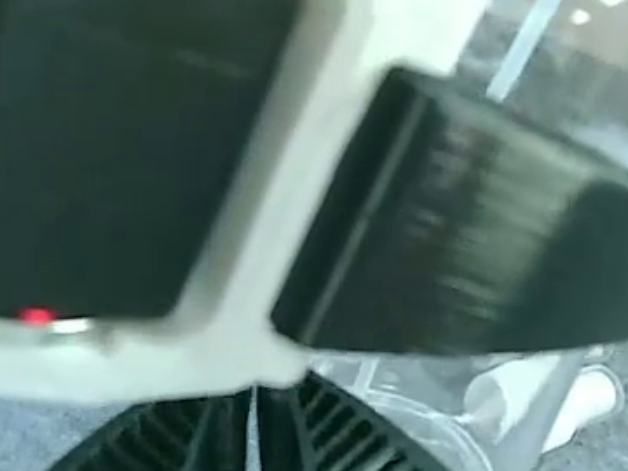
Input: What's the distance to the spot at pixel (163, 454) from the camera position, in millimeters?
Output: Its depth is about 101 mm.
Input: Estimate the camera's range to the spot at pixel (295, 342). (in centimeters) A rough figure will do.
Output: It's roughly 7 cm from the lens.
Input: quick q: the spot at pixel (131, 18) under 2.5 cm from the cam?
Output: Nope
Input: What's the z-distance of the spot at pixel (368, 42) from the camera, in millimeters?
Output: It's about 58 mm away.
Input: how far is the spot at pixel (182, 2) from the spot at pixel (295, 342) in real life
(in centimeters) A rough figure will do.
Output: Around 3 cm.
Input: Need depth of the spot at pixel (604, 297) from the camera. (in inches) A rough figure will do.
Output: 3 in or so.
